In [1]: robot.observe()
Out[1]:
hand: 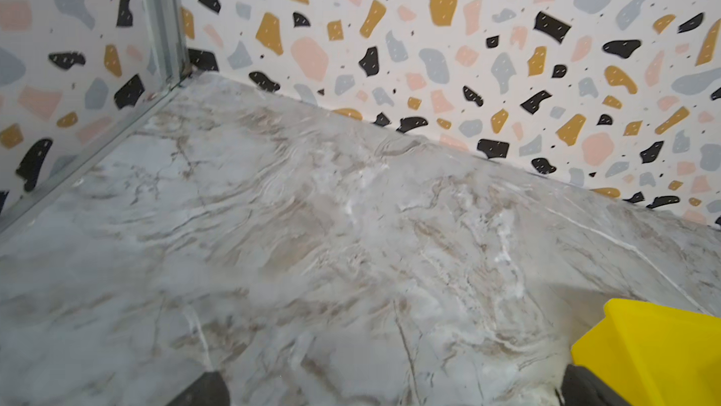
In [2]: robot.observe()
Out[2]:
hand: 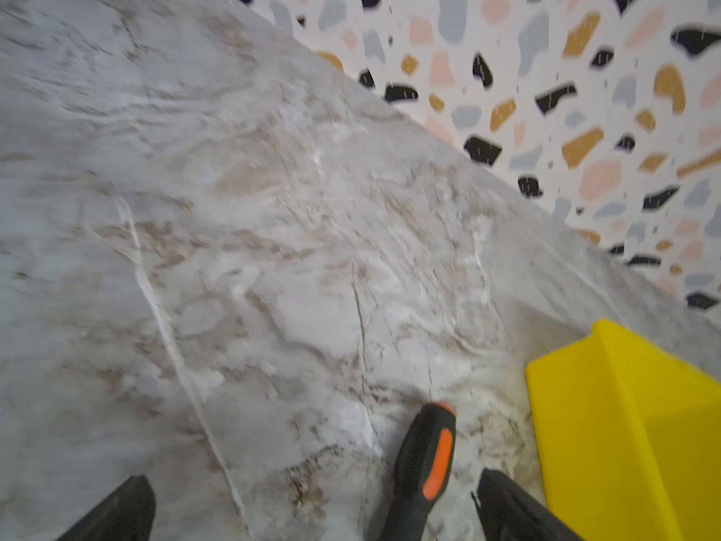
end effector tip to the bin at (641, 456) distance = 22.8 cm
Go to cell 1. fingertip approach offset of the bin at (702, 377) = 17.3 cm
